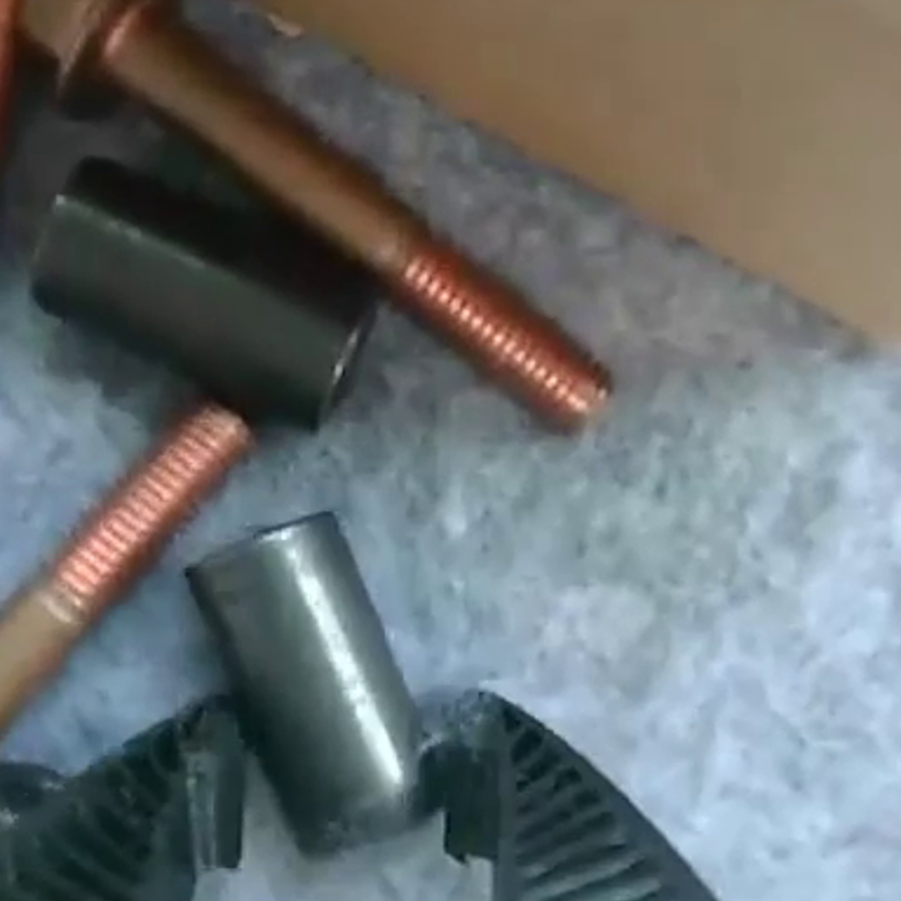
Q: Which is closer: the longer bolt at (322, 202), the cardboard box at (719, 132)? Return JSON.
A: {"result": "cardboard box"}
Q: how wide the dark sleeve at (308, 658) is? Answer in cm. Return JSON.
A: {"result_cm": 1.7}
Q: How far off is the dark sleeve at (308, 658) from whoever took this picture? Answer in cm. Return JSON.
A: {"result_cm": 10.8}
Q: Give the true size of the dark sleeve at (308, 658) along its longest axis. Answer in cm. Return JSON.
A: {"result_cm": 3.4}
